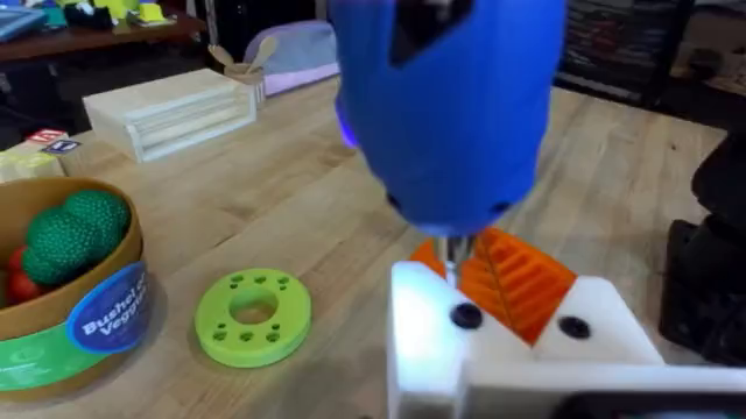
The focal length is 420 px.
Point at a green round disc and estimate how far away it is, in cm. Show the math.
Pixel: (245, 343)
Edges: (195, 318), (310, 318)
Apparent size = 310 - 195 = 115 px
True size ≈ 8.7 cm
Depth = focal length × true size / apparent size = 420 × 8.7 / 115 = 31.8 cm
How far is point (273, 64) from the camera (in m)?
0.698
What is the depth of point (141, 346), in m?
0.322
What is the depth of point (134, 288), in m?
0.284
